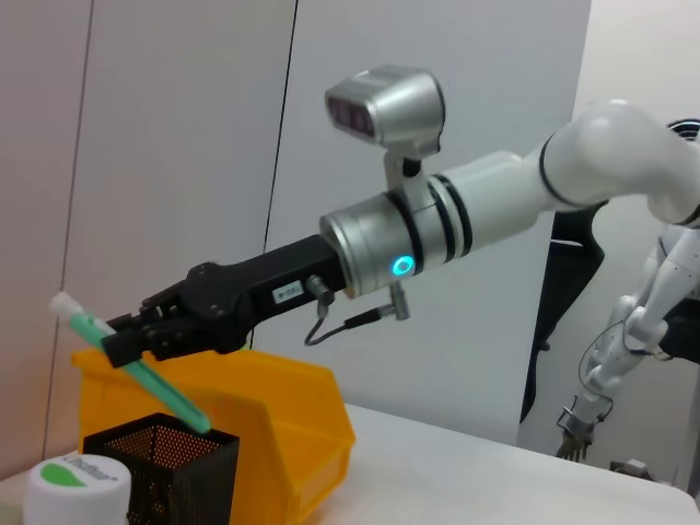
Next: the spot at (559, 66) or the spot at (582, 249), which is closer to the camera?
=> The spot at (559, 66)
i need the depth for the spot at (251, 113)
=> 86.9 centimeters
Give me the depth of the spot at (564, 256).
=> 219.6 centimeters
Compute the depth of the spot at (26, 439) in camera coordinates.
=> 59.8 centimeters
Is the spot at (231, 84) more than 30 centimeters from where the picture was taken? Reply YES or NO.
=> YES
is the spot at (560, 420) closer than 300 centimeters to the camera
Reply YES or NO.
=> YES
